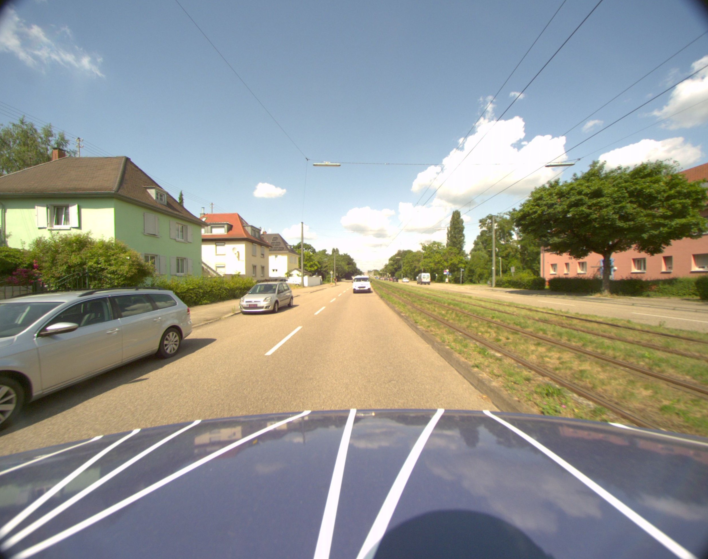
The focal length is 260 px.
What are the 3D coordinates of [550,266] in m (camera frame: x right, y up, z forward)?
(27.44, 1.85, 36.15)

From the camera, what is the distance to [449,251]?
68831mm

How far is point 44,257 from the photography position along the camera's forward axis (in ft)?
32.3

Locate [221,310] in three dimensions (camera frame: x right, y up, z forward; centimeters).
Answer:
(-715, -168, 1395)

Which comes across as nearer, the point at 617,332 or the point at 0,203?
the point at 617,332

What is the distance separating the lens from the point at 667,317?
10.6 meters

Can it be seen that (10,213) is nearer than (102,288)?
No

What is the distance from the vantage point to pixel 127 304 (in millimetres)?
4735

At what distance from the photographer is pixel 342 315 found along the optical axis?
11797 mm

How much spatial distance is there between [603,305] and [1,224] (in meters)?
37.7

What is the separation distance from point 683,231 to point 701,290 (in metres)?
3.58

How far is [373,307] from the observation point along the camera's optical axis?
46.4 ft

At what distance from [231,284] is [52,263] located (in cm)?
911

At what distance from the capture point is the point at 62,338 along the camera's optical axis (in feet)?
10.9

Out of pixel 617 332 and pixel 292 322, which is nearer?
pixel 617 332

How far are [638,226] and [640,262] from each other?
43.3 feet

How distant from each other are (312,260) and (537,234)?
2251 inches

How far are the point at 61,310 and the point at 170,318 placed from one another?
1873mm

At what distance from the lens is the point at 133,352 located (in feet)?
14.6

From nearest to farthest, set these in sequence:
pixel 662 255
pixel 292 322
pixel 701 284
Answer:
1. pixel 292 322
2. pixel 701 284
3. pixel 662 255

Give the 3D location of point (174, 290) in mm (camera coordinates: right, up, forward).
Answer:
(-9636, -598, 13907)

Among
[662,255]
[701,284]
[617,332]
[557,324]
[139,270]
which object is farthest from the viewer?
[662,255]

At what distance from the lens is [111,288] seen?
10517 mm
